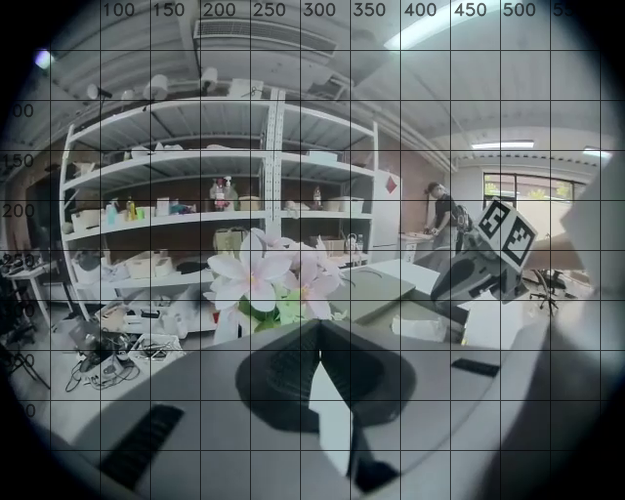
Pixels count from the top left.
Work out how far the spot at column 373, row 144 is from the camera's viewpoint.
4.0 ft
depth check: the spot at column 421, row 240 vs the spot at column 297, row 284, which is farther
the spot at column 421, row 240
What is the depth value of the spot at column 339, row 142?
4.8 ft
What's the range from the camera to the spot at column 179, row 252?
4.1 ft
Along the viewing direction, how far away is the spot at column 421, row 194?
9.0 ft
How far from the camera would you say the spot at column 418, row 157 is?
8.2 ft
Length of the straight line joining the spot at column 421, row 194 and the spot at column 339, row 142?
8.0 ft
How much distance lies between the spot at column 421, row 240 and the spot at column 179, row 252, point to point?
10.8 ft
